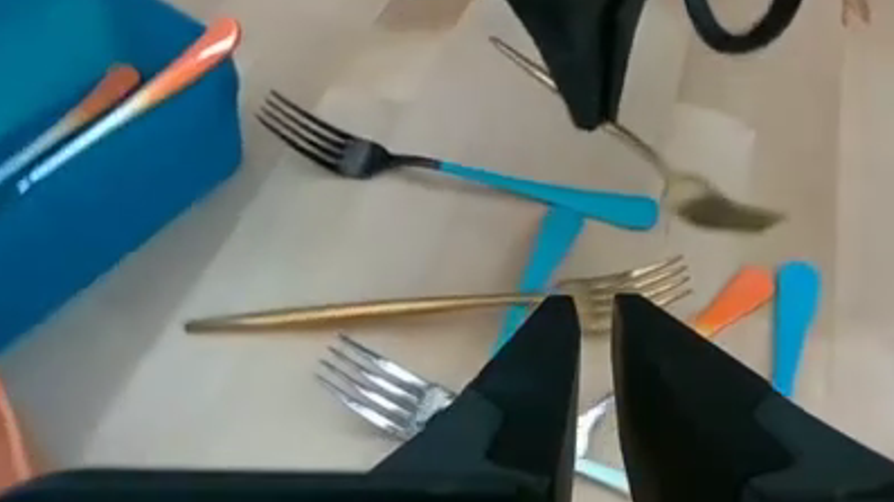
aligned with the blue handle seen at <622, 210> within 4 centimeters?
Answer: no
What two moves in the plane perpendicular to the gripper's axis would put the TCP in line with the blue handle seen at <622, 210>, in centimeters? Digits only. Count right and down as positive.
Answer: 4, 8
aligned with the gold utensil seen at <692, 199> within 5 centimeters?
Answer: no
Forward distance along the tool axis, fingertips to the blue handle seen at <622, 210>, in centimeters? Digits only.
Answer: 25
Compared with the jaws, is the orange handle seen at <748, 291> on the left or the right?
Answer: right
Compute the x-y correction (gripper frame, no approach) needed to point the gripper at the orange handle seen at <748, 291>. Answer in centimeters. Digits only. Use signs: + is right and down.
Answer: 9, 10
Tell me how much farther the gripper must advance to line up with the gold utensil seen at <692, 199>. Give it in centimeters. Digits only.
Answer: 26
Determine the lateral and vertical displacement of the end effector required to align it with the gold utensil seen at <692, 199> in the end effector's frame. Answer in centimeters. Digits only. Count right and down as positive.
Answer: 8, 7
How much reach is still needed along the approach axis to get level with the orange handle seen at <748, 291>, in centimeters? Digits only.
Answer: 21
